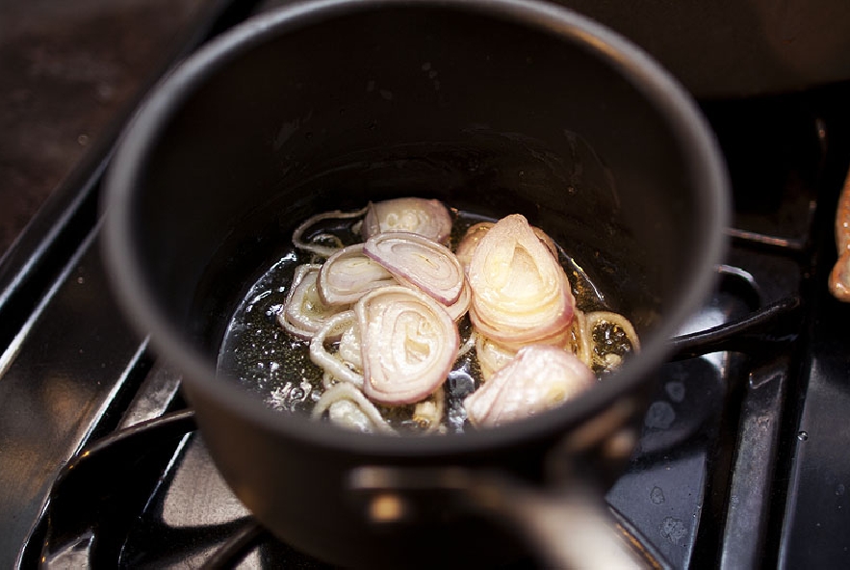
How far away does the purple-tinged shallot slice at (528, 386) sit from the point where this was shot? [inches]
approximately 13.0 inches
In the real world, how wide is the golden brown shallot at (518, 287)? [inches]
approximately 1.2 inches
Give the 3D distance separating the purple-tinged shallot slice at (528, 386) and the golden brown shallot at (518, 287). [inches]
approximately 1.7 inches
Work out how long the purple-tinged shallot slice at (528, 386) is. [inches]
approximately 1.4 inches
